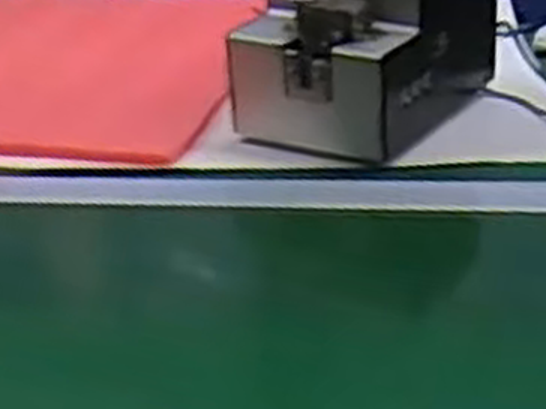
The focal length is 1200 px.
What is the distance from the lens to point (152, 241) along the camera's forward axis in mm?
1297

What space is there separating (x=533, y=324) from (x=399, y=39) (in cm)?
49.0

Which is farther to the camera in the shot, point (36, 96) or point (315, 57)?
point (36, 96)

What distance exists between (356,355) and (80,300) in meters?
0.314

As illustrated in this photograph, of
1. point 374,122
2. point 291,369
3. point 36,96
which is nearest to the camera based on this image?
point 374,122

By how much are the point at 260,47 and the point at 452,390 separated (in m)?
0.515

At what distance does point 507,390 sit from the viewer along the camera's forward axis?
1.202 m

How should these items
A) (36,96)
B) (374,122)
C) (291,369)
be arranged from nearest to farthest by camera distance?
(374,122) → (36,96) → (291,369)

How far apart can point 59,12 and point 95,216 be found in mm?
222

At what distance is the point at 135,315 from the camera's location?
51.25 inches

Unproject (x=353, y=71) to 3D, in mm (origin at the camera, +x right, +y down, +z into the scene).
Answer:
(53, -88, 798)

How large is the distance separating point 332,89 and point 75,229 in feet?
1.888

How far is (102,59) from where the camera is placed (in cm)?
116.0

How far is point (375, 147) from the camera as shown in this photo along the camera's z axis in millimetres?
811

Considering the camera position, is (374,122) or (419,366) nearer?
(374,122)

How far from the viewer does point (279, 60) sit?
0.831 m

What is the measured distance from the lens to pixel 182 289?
1287mm

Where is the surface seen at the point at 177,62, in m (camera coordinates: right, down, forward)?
(-0.090, -0.134, 1.159)

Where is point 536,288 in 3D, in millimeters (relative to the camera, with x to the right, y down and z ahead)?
(268, 85, 1205)

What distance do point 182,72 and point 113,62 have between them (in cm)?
6.9

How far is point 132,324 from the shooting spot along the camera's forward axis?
1.303 m

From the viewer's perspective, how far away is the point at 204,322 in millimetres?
1276

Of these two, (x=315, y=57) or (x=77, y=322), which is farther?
(x=77, y=322)
